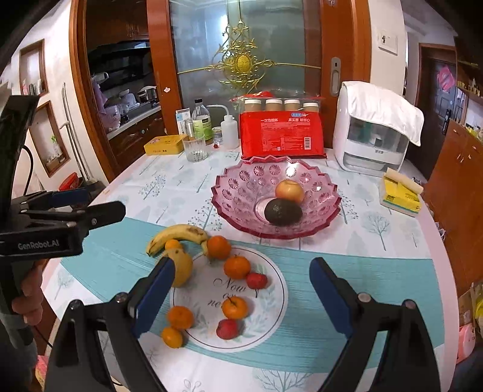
9cm of clearance, enough for the dark avocado? yes
What would a ruler say the dark avocado is, lengthwise in cm? Digits only. 8.0
Nearer to camera: the apple at (227, 330), or the dark avocado? apple
